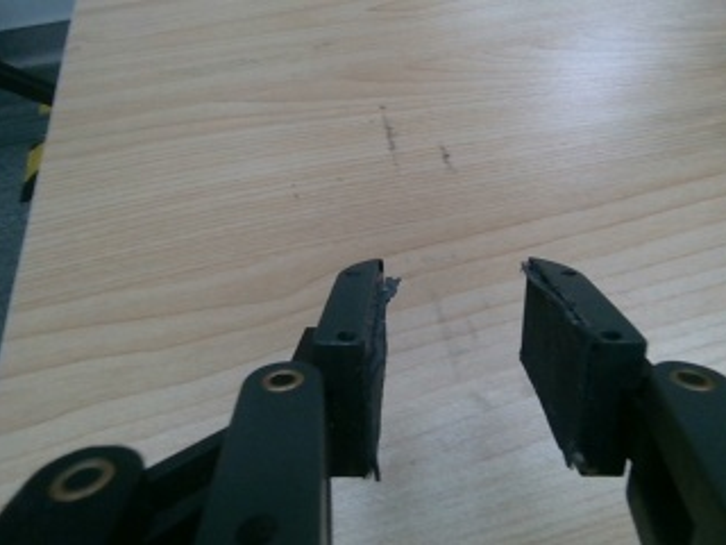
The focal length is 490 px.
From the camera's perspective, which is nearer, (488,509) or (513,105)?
(488,509)

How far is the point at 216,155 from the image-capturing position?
8.57 inches

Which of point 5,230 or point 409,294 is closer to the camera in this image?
point 409,294

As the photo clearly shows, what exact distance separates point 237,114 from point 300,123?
0.031 meters

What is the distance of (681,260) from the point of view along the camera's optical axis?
16.6cm

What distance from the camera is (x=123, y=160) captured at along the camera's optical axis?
0.221m

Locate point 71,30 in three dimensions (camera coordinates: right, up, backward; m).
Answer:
(-0.158, 0.131, -0.280)

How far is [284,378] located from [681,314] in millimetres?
143

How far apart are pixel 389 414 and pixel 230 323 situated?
63 mm

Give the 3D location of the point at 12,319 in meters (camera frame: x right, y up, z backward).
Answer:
(-0.123, -0.016, -0.183)

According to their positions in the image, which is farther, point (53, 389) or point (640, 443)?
point (53, 389)

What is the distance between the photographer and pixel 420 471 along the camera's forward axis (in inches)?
5.48

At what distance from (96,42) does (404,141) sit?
0.182 meters

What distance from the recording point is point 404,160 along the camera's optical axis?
205 millimetres

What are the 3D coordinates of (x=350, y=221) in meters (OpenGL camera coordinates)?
(-0.004, 0.020, -0.191)

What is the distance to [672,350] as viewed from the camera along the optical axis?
0.149 m

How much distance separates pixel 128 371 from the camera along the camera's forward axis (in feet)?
0.547

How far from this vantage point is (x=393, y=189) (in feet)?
0.648

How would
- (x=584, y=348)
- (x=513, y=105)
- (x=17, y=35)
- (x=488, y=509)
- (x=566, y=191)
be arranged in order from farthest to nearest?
(x=17, y=35) > (x=513, y=105) > (x=566, y=191) > (x=488, y=509) > (x=584, y=348)

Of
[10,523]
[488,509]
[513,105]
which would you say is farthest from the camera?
[513,105]

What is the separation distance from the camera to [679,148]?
0.636ft

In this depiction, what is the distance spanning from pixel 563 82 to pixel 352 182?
0.113m

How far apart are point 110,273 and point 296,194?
0.074 m
